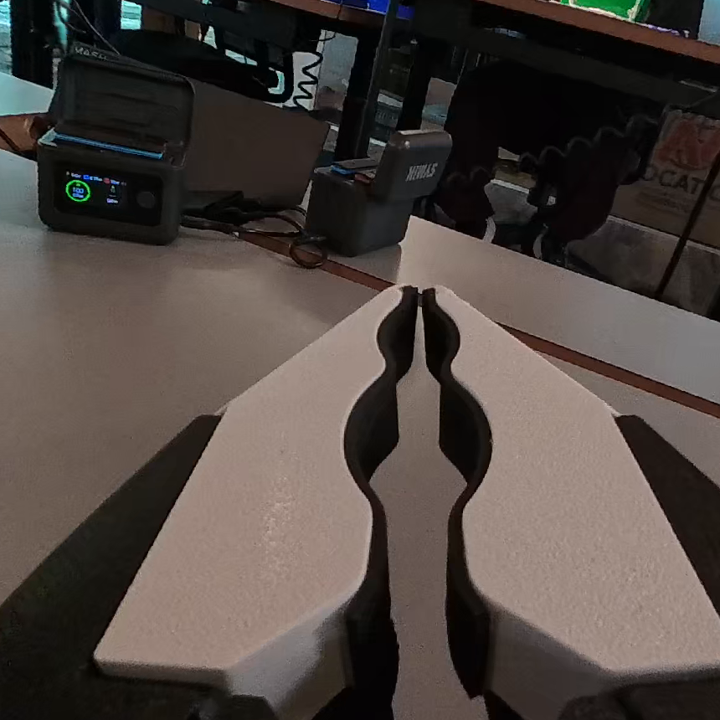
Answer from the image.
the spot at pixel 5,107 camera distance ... 61 cm
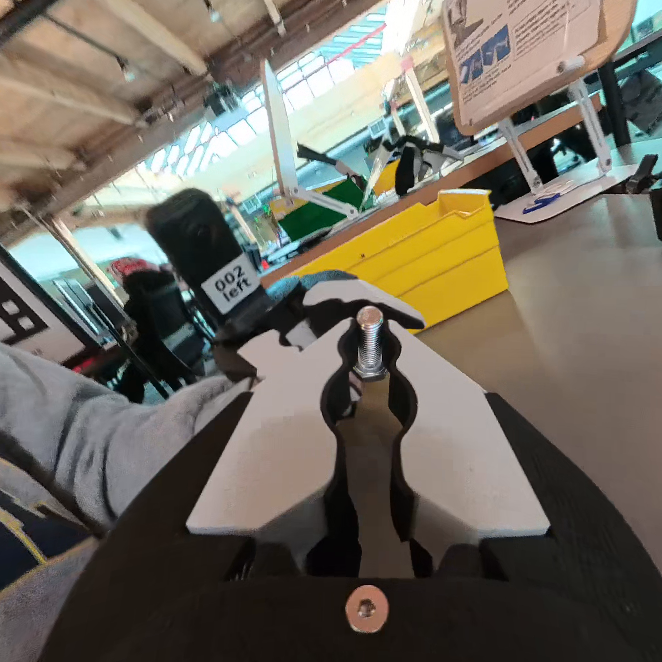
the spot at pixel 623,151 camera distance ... 61 cm
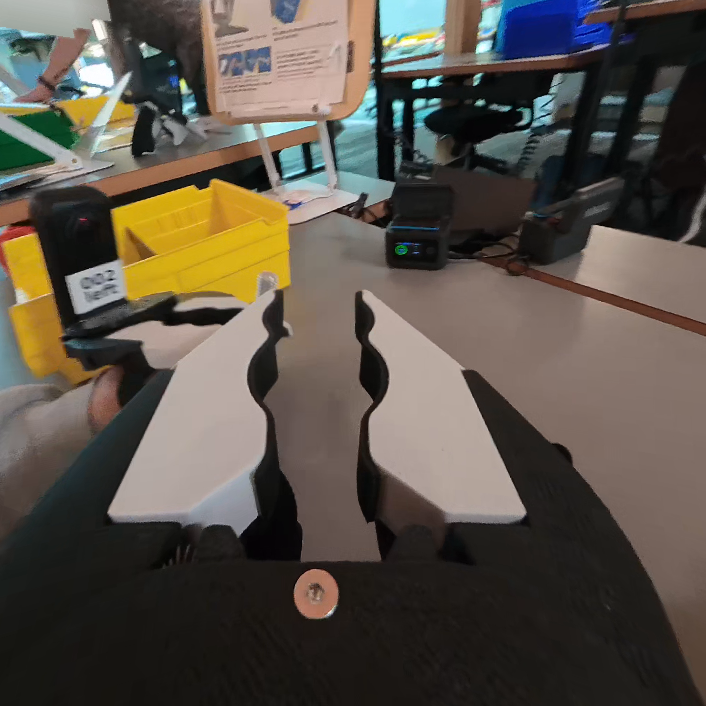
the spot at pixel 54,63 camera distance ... 139 cm
